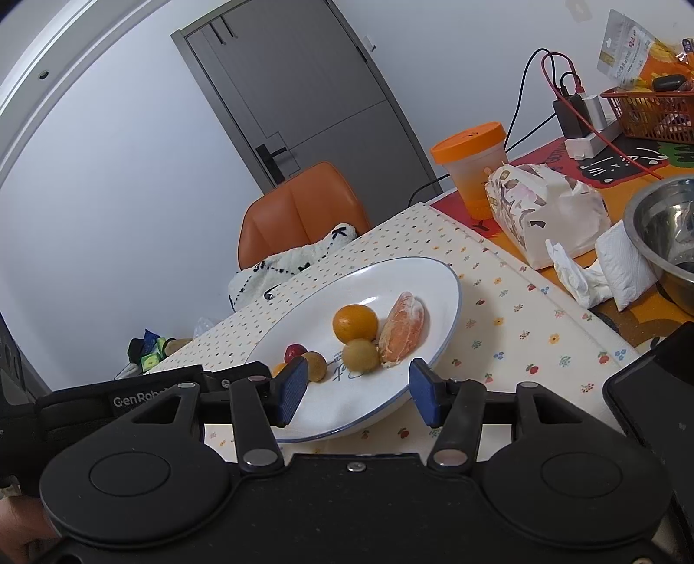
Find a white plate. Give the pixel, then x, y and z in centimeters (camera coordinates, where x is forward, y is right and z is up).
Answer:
[417,278], at (28.2, 5.3, 0.8)

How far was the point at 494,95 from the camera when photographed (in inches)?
32.36

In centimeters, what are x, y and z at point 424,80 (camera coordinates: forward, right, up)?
(114.6, 28.7, 87.0)

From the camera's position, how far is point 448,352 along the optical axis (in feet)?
0.732

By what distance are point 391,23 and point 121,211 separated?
175.2cm

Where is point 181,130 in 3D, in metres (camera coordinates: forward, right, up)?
(1.443, -0.962, 0.858)

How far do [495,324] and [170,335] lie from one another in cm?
207.6

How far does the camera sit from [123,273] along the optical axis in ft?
5.396

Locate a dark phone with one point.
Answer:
(651,395)

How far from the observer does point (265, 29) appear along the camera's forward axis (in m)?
1.301

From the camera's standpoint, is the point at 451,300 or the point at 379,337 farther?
the point at 379,337

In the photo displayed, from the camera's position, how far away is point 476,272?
284 millimetres

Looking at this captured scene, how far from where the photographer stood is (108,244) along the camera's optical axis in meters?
1.568

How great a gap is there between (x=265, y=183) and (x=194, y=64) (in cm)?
83.9

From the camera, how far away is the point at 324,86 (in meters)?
1.483

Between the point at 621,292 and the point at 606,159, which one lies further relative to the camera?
the point at 606,159

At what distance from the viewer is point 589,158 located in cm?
36.7

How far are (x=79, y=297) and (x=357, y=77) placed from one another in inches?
89.41

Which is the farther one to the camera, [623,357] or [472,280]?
[472,280]
